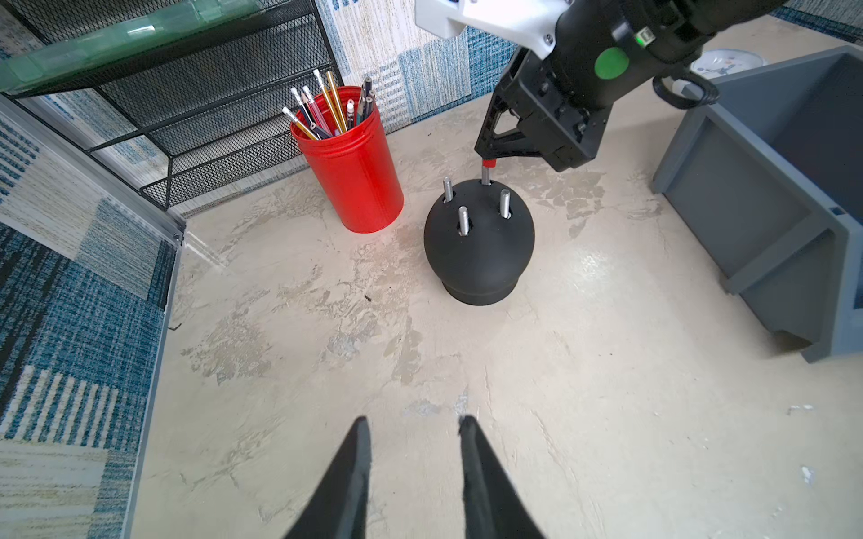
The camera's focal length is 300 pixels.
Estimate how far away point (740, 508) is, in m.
0.225
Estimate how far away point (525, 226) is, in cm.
28.7
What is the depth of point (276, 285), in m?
0.429
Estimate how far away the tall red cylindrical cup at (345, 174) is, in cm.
38.3
